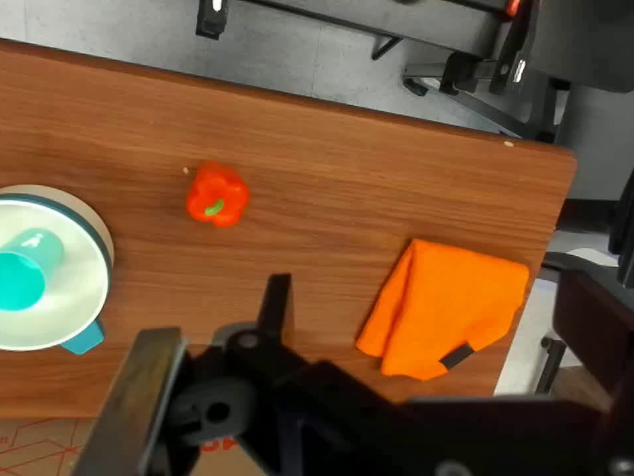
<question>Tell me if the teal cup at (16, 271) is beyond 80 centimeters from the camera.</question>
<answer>Nope.</answer>
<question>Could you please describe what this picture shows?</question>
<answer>The picture shows a wooden table, viewed from above, holding a red pepper, an orange cloth and a white-lined round container with a teal cup inside, with part of a dark gripper in the foreground.</answer>
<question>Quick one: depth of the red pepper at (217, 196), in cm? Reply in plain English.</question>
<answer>38.1 centimeters.</answer>
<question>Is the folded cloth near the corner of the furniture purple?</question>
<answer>No, the folded cloth is orange.</answer>
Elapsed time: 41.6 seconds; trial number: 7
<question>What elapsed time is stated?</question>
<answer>The stated elapsed time is 41.6 seconds.</answer>
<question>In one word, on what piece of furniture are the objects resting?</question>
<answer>Table</answer>
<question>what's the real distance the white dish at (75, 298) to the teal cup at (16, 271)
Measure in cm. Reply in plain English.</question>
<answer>The distance is about 6.8 centimeters.</answer>
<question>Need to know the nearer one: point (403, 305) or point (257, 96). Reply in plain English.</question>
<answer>Point (257, 96).</answer>
